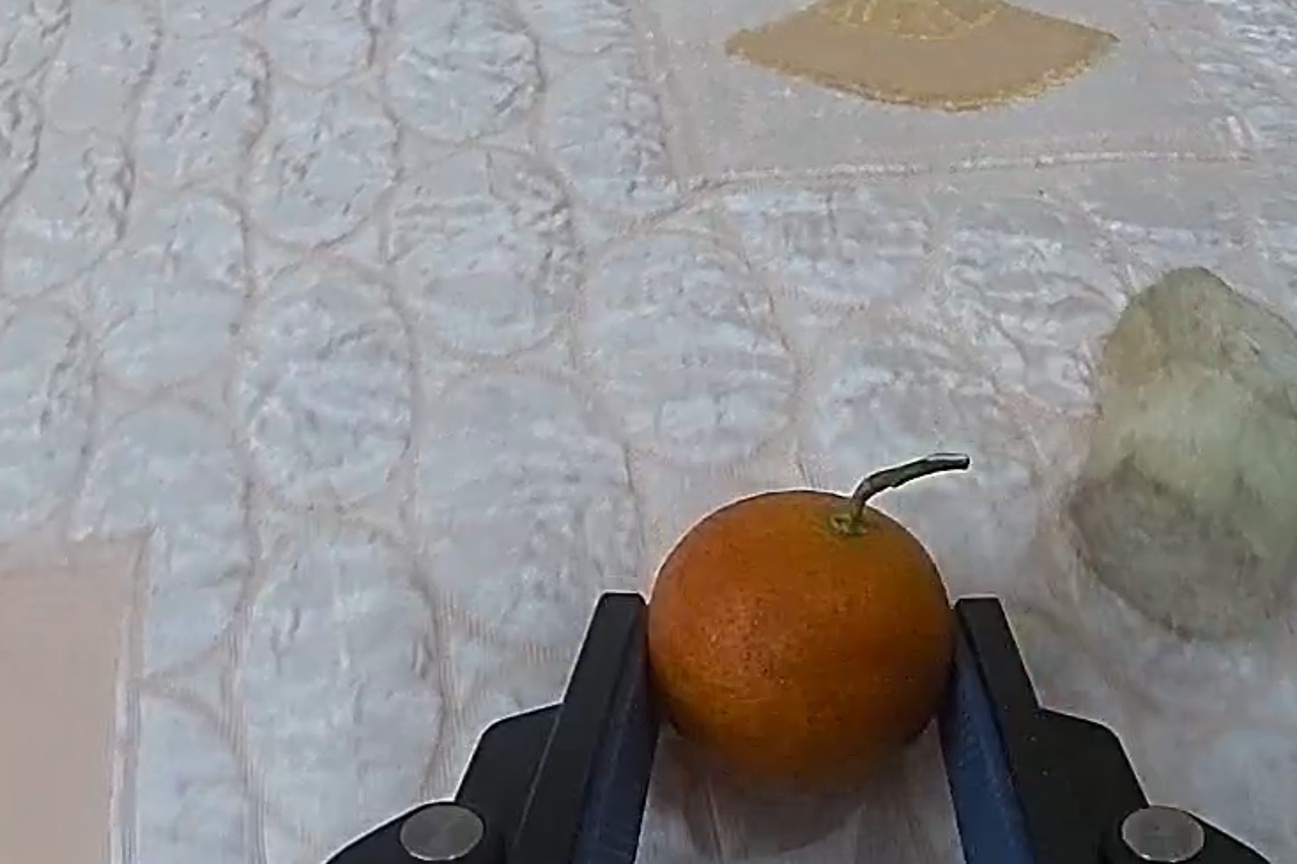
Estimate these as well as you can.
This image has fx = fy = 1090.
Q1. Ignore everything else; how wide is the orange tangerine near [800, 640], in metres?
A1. 0.031 m

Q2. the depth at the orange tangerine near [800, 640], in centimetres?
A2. 10.1 cm

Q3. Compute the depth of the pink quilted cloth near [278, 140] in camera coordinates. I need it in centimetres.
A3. 18.3 cm

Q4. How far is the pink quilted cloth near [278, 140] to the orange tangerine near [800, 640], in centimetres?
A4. 14.3 cm

